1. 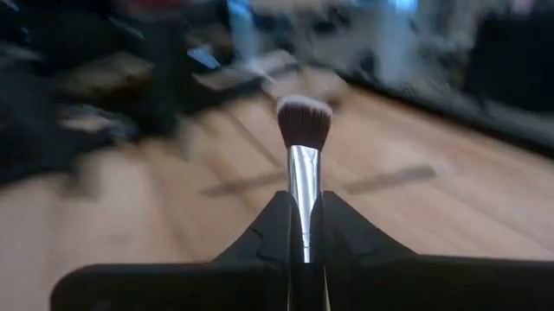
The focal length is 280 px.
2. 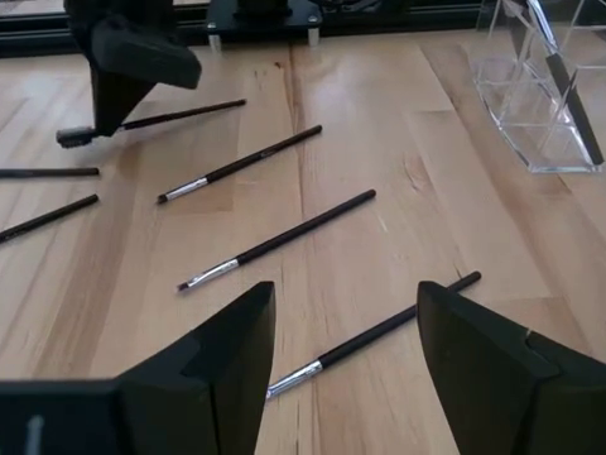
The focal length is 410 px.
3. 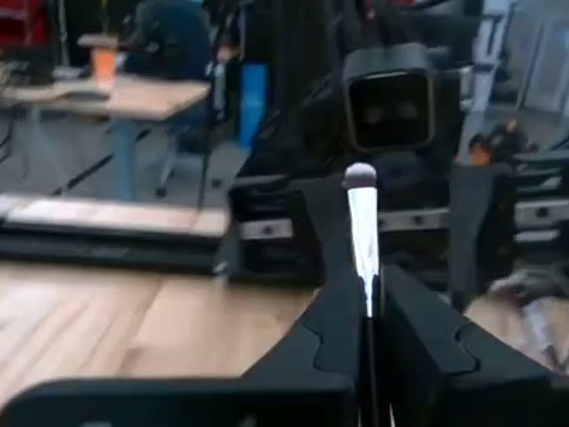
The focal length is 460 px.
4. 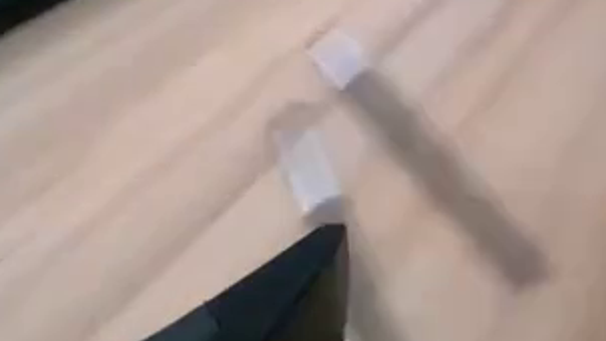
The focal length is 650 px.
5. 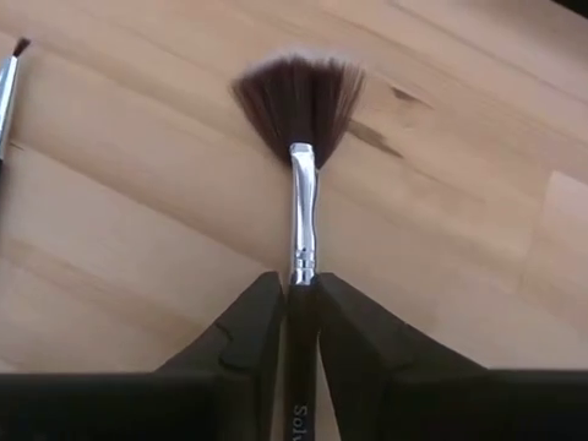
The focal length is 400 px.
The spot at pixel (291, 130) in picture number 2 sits thirty-three centimetres from the camera.
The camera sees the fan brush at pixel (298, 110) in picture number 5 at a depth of ten centimetres.
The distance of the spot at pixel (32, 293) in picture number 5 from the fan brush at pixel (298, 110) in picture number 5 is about eight centimetres.
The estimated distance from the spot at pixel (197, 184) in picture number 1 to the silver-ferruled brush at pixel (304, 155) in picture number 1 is twenty-eight centimetres.
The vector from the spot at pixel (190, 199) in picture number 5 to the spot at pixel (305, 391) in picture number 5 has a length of five centimetres.
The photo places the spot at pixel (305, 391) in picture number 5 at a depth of nine centimetres.
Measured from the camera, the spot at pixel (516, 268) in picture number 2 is twenty-three centimetres away.
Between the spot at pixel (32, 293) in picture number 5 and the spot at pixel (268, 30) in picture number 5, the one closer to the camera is the spot at pixel (32, 293) in picture number 5.
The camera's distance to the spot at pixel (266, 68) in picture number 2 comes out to forty-one centimetres.
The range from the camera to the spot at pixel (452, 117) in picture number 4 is twenty-four centimetres.
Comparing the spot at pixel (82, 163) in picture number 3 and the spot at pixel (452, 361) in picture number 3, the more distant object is the spot at pixel (82, 163) in picture number 3.
